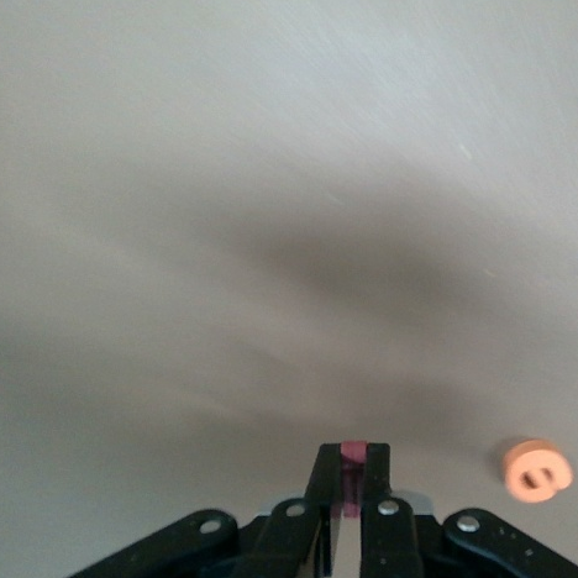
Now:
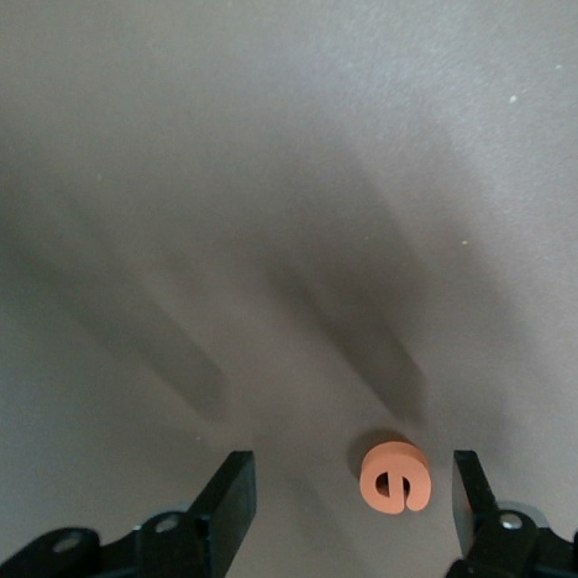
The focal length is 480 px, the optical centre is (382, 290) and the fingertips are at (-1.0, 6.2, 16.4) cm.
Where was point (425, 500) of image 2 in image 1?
[568, 477]
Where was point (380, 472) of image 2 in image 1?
[522, 470]
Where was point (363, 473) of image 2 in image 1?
[507, 474]
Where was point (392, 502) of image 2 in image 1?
[538, 491]
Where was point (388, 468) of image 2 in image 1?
[529, 465]
